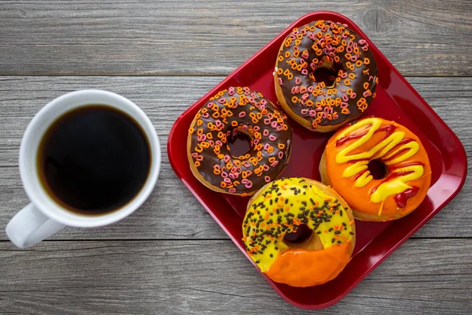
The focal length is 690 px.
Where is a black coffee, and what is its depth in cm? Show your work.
Pixel: (94, 160)
Opposite edges: (39, 176), (148, 142)
Apparent size = √((148 − 39)² + (176 − 142)²) = 114 px
Real size ≈ 8.3 cm
Distance from the camera = focal length × real size / apparent size = 690 × 8.3 / 114 = 50.2 cm
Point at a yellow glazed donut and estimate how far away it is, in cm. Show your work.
Pixel: (289, 221)
Opposite edges: (248, 202), (348, 261)
Apparent size = √((348 − 248)² + (261 − 202)²) = 116 px
Real size ≈ 9.2 cm
Distance from the camera = focal length × real size / apparent size = 690 × 9.2 / 116 = 54.7 cm
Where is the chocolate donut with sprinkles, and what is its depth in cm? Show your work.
Pixel: (340, 78)
Opposite edges: (324, 131), (325, 20)
Apparent size = √((325 − 324)² + (131 − 20)²) = 111 px
Real size ≈ 9.1 cm
Distance from the camera = focal length × real size / apparent size = 690 × 9.1 / 111 = 56.6 cm
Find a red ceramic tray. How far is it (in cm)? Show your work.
Pixel: (309, 161)
Opposite edges: (170, 137), (460, 187)
Apparent size = √((460 − 170)² + (187 − 137)²) = 294 px
Real size ≈ 25.2 cm
Distance from the camera = focal length × real size / apparent size = 690 × 25.2 / 294 = 59.1 cm
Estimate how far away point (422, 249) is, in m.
0.598
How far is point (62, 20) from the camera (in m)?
0.603
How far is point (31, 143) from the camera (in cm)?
47.7
